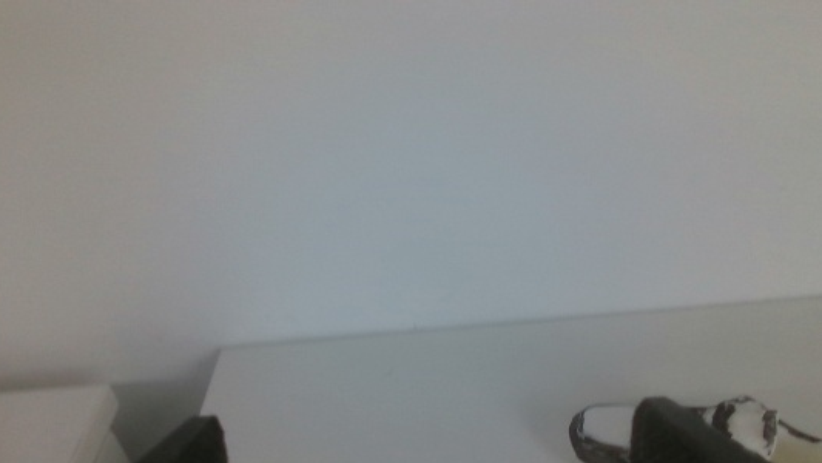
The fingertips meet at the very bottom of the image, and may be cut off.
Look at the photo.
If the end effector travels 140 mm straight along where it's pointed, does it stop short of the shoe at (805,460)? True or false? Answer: true
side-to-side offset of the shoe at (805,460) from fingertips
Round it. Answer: 9 in right
